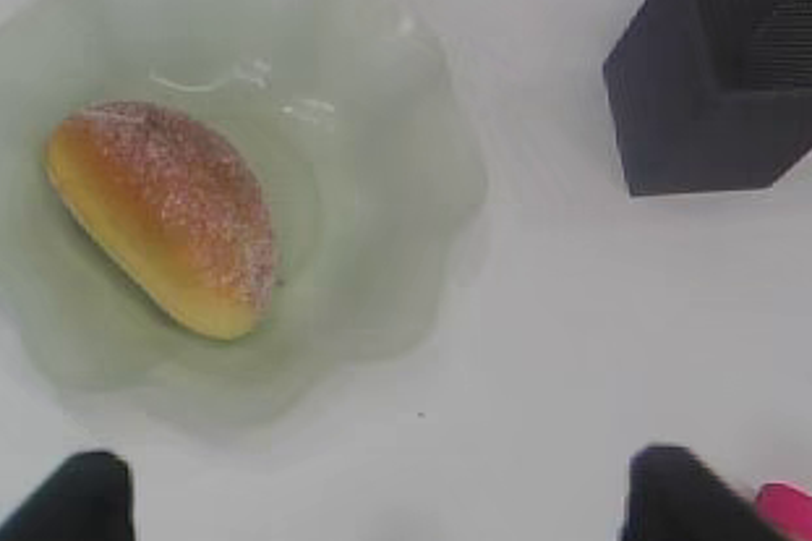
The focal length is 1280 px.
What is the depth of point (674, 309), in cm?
58.6
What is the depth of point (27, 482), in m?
0.520
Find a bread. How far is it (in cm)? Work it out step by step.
Location: (155, 181)
Endpoints: (81, 111), (267, 298)
Span in the image = sqrt((267 - 81)**2 + (298 - 111)**2) = 264 px
Real span ~ 10.8 cm
Distance = focal length * real span / span in the image = 1280 * 10.8 / 264 = 52.4 cm
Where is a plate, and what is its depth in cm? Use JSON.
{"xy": [254, 37], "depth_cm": 58.5}
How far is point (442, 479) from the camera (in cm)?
54.2
